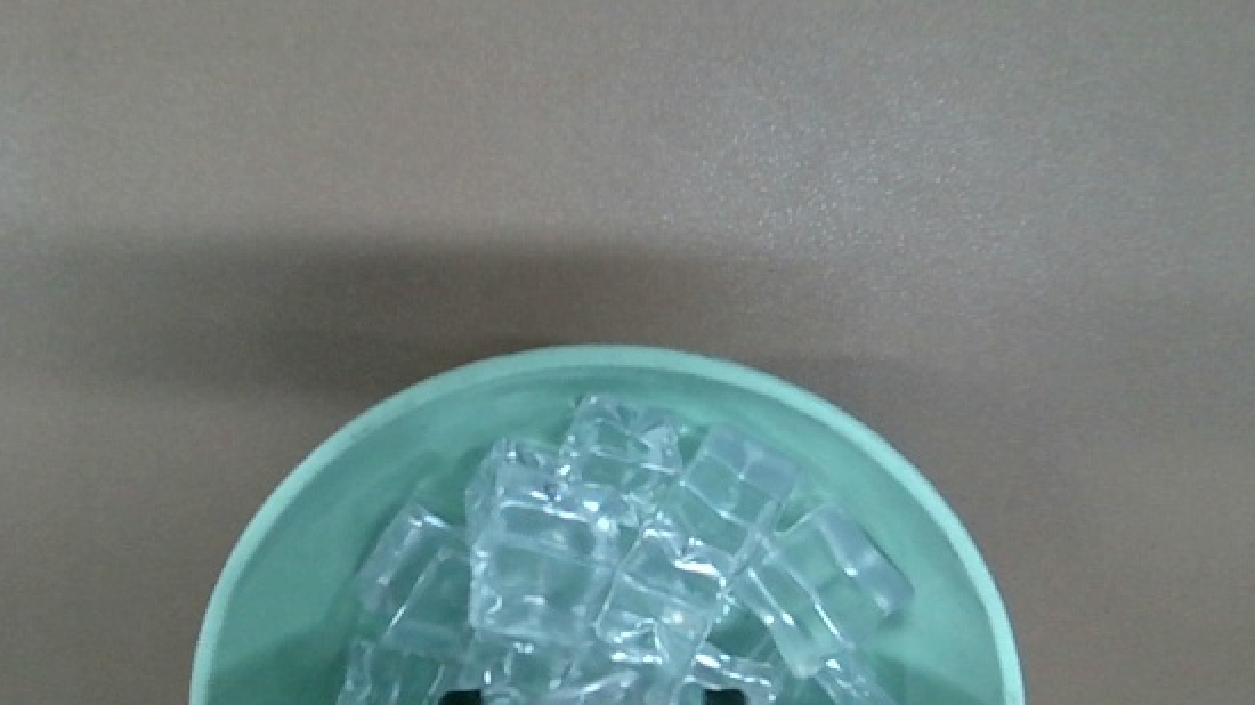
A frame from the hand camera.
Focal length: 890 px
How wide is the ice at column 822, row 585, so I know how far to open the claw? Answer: 2.5 cm
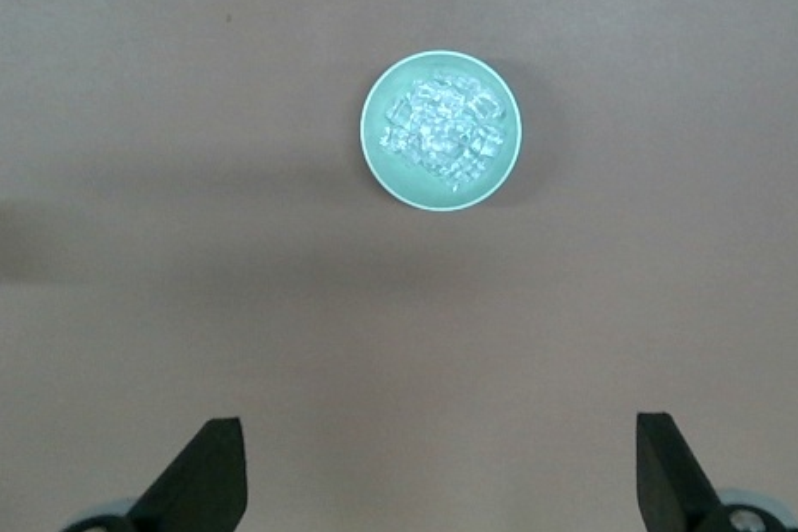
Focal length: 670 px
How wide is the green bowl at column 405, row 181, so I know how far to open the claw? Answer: 13.6 cm
